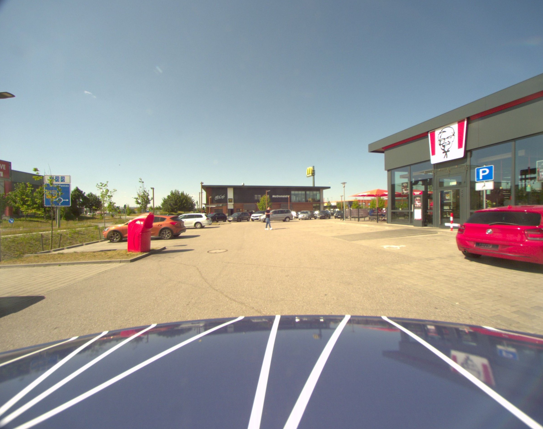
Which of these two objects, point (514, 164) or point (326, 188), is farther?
point (326, 188)

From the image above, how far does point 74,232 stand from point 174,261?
2000cm

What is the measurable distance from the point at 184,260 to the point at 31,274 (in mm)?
4257

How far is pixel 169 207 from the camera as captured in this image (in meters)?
43.5

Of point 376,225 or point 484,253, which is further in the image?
point 376,225

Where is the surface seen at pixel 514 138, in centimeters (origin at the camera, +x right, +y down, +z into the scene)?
(1026, -319, 833)

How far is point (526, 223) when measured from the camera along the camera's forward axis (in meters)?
4.12

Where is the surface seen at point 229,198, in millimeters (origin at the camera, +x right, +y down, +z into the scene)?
(-12757, -4743, 63055)

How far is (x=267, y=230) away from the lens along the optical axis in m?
16.0

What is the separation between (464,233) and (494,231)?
759 mm

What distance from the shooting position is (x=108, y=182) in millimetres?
19418

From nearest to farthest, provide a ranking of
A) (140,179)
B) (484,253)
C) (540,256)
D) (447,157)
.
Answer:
1. (540,256)
2. (484,253)
3. (447,157)
4. (140,179)

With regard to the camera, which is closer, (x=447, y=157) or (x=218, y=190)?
(x=447, y=157)

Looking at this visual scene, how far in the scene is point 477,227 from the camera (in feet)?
16.0

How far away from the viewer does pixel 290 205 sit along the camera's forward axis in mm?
66303

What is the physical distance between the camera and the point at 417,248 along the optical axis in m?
7.68

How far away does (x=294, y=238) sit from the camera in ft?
37.2

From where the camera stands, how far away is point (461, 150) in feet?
33.5

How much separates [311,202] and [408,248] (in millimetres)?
62187

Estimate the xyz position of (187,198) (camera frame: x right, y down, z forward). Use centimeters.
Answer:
(-1833, -349, 4551)

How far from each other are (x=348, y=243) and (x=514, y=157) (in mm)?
7888

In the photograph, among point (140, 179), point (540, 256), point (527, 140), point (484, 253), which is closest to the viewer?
point (540, 256)

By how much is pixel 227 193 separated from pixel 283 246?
55985 mm
